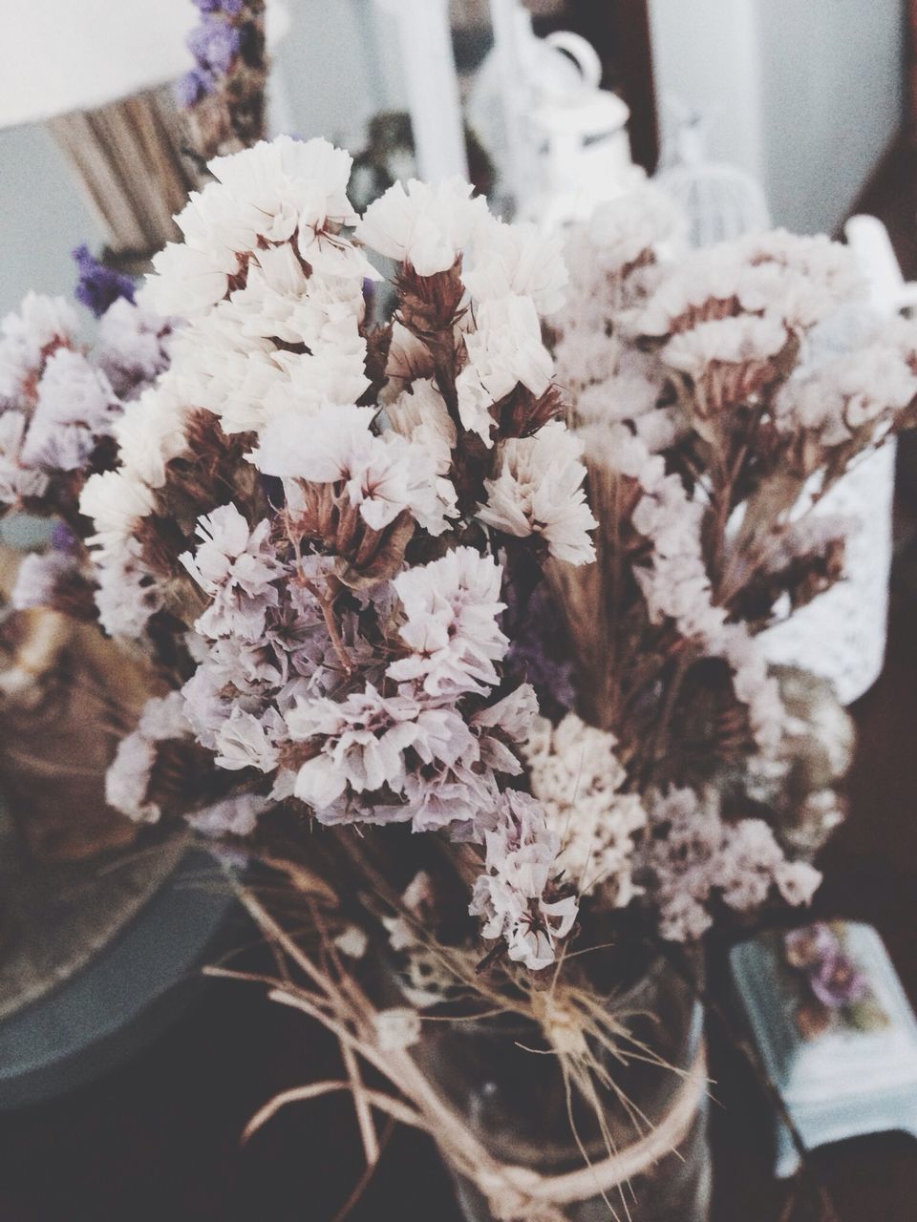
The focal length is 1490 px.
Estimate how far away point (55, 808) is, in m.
0.65
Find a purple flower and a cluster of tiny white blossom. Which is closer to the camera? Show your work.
Purple flower: pixel (99, 283), depth: about 43.2 cm
Cluster of tiny white blossom: pixel (356, 504), depth: about 30.6 cm
Compare the depths: 30.6 < 43.2
Answer: cluster of tiny white blossom
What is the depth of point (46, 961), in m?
0.62
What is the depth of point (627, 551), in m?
0.39
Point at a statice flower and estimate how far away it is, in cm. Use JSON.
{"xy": [260, 221], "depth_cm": 31.7}
